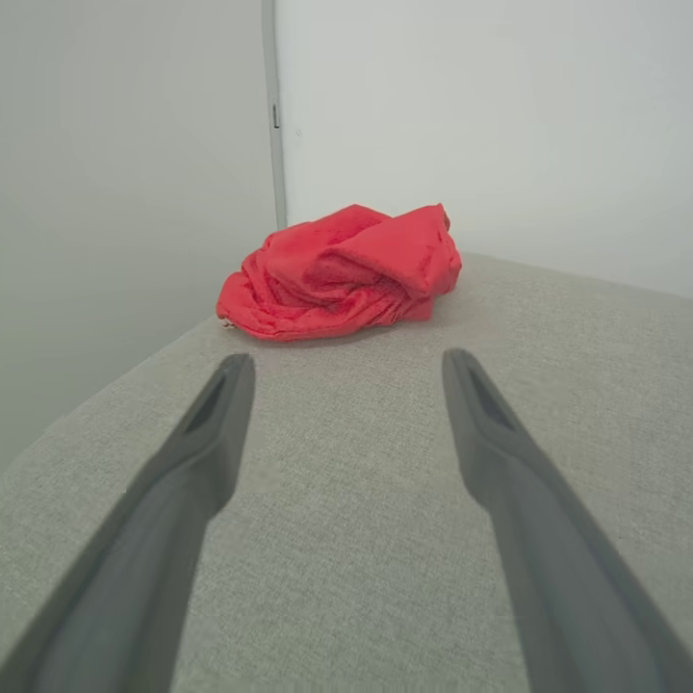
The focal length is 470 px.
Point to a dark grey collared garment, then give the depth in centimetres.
I don't see a dark grey collared garment.

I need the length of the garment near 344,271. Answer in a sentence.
Judging from the image, the garment near 344,271 is about 19.6 cm long.

